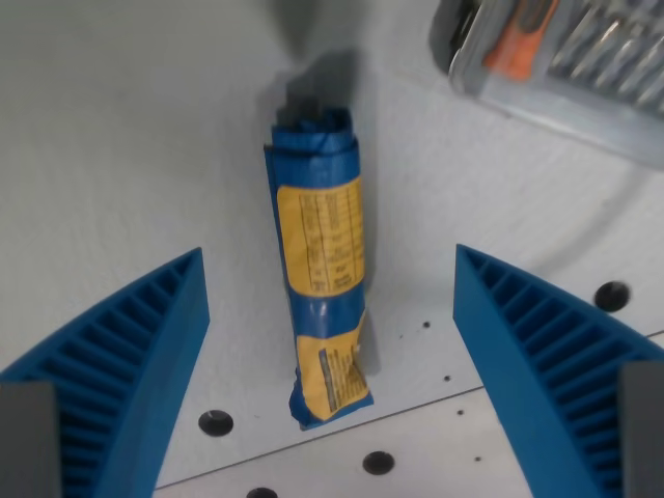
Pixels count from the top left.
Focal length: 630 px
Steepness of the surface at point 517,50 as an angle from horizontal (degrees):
2
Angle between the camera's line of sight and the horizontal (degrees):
63
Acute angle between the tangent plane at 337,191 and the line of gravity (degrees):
74
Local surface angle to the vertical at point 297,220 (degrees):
56
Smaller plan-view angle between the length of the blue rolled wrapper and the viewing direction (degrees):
0
